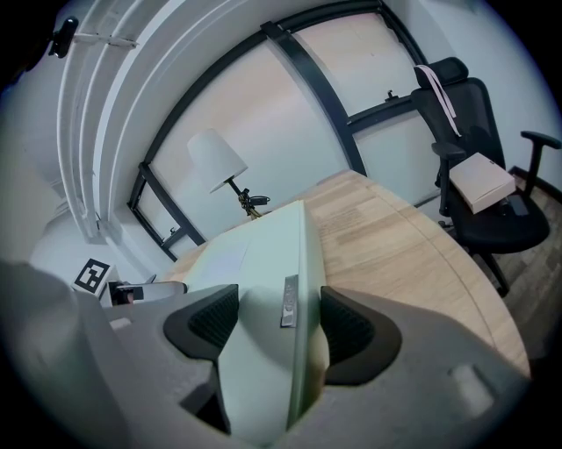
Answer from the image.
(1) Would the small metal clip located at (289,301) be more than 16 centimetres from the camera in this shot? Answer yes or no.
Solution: No.
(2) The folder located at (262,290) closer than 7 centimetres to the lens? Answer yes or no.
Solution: No.
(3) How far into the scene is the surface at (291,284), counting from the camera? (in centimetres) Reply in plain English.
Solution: Roughly 9.3 centimetres from the viewpoint.
